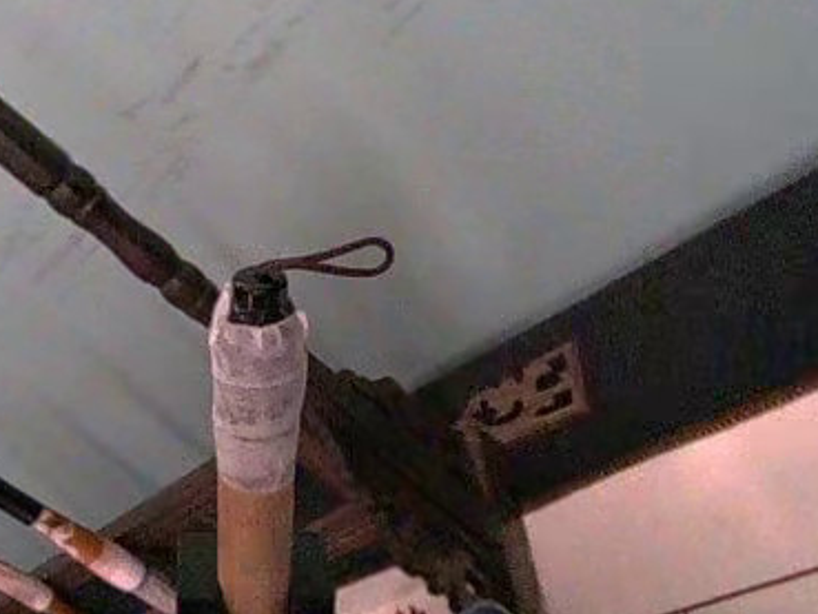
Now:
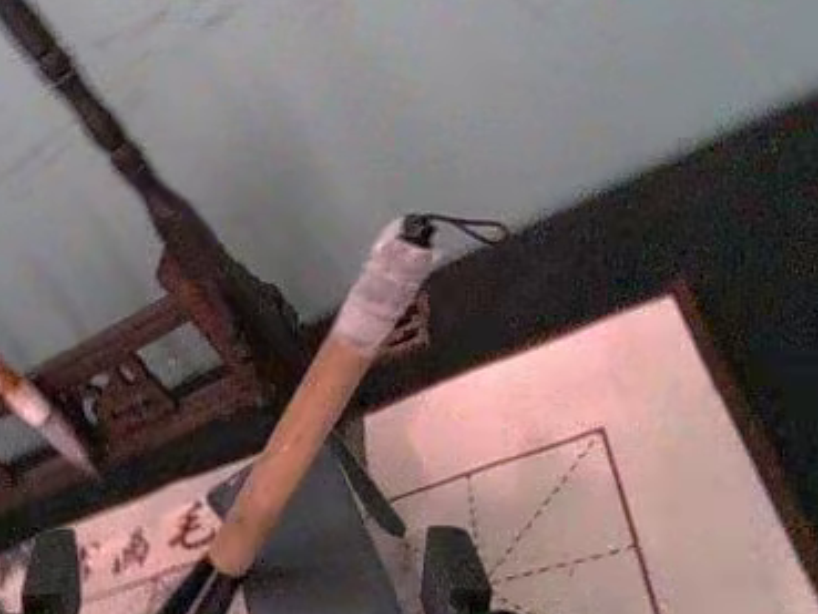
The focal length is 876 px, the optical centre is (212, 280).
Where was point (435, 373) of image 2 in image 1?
[610, 454]
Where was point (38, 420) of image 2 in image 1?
[131, 586]
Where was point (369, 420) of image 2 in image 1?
[531, 520]
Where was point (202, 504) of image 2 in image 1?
out of view
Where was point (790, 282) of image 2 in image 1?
out of view
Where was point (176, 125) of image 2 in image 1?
[236, 186]
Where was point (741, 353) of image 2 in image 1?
out of view
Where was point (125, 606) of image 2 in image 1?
out of view
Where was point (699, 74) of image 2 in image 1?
out of view
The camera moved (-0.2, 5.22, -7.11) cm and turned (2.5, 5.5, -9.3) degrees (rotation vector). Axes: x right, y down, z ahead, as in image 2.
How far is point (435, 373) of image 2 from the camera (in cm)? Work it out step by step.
In image 1: (610, 454)
Lens distortion: small
Without the rotation = (610, 454) rotated by (-2.5, -5.5, 9.3) degrees = (482, 541)
Shift in y = 541 - 373 = 168 px
Pixels from centre = 541 - 280 = 261 px
Depth = (focal length * move down - pixels from centre * move ahead) / shift = (876 * 5.22 - 261 * (-7.11)) / 168 = (4572.72 - (-1855.71)) / 168 = 6428.43 / 168 = 38.3 cm
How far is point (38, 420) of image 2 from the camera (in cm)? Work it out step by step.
In image 1: (131, 586)
Lens distortion: small
Without the rotation = (131, 586) rotated by (-2.5, -5.5, 9.3) degrees = (-10, 610)
Shift in y = 610 - 420 = 190 px
Pixels from centre = 610 - 280 = 330 px
Depth = (focal length * move down - pixels from centre * move ahead) / shift = (876 * 5.22 - 330 * (-7.11)) / 190 = (4572.72 - (-2346.3)) / 190 = 6919.02 / 190 = 36.4 cm
